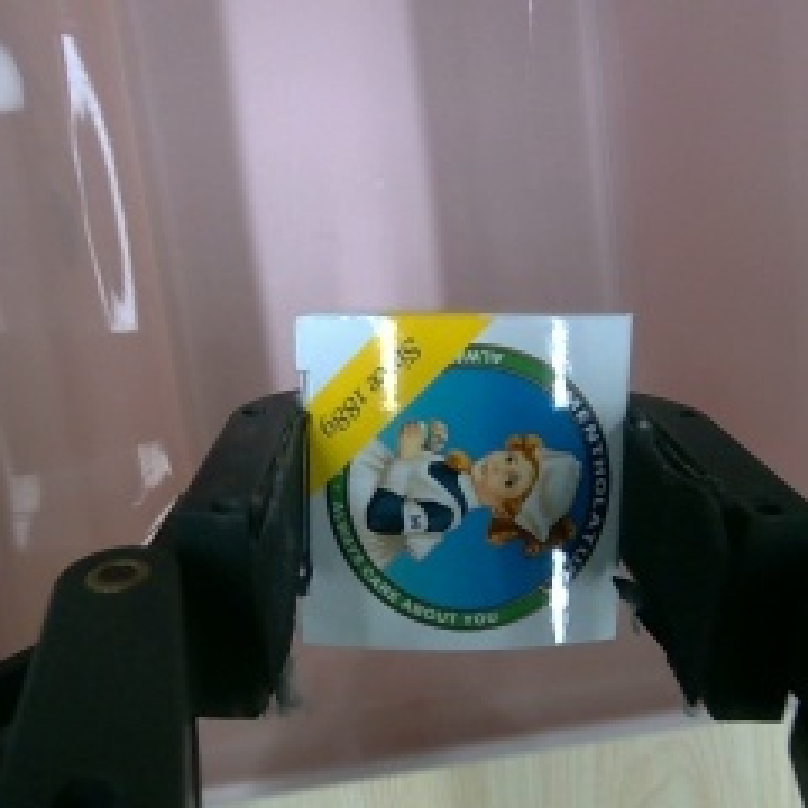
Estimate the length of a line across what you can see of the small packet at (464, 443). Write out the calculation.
Real size: about 4.7 cm
Edges: (464, 314), (464, 648)
Size in the image = 648 - 314 = 334 px
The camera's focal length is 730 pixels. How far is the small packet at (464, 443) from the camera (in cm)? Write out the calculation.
Depth = focal length * real size / size in the image = 730 * 4.7 / 334 = 10.3 cm
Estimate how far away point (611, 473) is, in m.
0.099
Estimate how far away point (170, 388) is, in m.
0.225
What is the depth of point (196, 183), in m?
0.220
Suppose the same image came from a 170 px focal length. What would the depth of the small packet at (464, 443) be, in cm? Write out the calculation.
Depth = focal length * real size / size in the image = 170 * 4.7 / 334 = 2.4 cm
